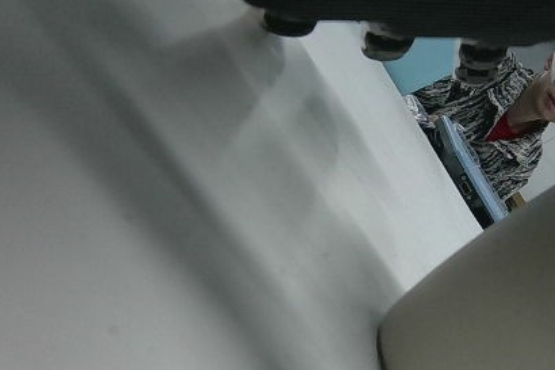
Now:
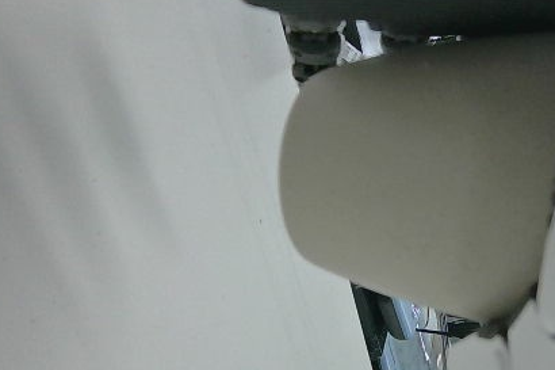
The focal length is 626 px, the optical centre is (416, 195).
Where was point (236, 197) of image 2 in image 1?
hidden
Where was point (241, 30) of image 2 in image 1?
[422, 151]
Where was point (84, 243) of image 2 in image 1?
out of view
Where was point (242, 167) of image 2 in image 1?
hidden
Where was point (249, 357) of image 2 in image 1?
out of view
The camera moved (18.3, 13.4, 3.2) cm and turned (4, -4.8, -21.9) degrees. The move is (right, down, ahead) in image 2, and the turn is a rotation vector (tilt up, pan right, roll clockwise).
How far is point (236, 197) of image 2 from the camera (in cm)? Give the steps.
In image 1: hidden, so can't triangulate
Depth by eye ~ 42.9 cm
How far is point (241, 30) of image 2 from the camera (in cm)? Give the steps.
In image 1: (422, 151)
Lens distortion: small
Corrected for the turn = (422, 151) rotated by (-4, 4.8, 21.9) degrees = (481, 209)
Shift in x = 481 - 241 = 240 px
Pixels from centre = 481 - 416 = 65 px
Depth = (focal length * move right - pixels from centre * move ahead) / shift = (626 * 18.3 - 65 * 3.2) / 240 = (11455.8 - 208) / 240 = 11247.8 / 240 = 46.9 cm
